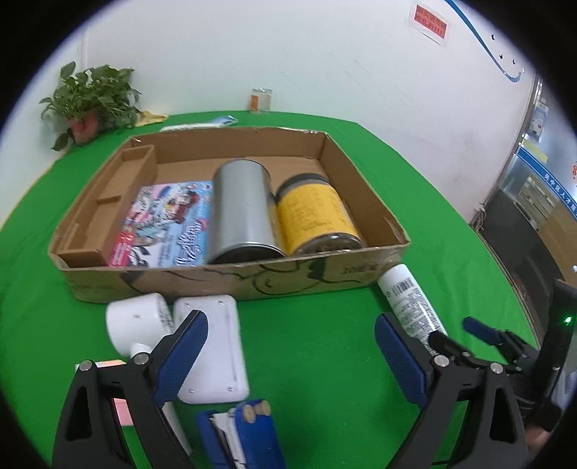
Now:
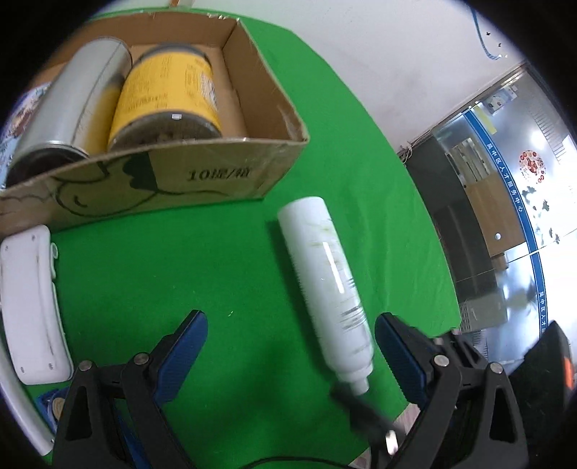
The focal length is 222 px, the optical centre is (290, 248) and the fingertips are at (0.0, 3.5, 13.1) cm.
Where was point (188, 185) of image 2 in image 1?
[341, 277]
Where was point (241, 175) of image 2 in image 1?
[372, 269]
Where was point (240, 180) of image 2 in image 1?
[370, 272]
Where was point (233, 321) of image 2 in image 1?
[369, 364]
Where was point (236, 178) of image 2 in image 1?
[368, 271]
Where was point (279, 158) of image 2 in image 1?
[393, 256]
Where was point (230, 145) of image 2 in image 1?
[370, 252]
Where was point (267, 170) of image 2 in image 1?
[386, 264]
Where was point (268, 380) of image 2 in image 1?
[391, 404]
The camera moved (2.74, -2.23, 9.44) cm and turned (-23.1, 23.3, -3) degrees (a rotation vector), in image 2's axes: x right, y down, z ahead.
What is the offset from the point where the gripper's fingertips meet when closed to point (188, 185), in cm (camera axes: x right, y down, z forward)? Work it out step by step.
Same point in image 1: (341, 277)
Lens distortion: too large to triangulate
Estimated depth ≈ 13.2 cm
Right of the camera ≈ -6.7 cm
Down from the camera ≈ -4.2 cm
From the fingertips = (right, down, depth) - fingertips = (-6.7, -4.2, 13.2) - (0.0, 3.5, 13.1) = (-6.7, -7.7, 0.1) cm
Between the fingers? no
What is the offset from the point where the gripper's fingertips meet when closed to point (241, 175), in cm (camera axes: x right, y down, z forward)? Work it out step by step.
Same point in image 1: (372, 269)
Lens distortion: too large to triangulate
Estimated depth ≈ 14.6 cm
Right of the camera ≈ -3.4 cm
Down from the camera ≈ -5.0 cm
From the fingertips = (right, down, depth) - fingertips = (-3.4, -5.0, 14.6) - (0.0, 3.5, 13.1) = (-3.4, -8.5, 1.5) cm
Between the fingers? no
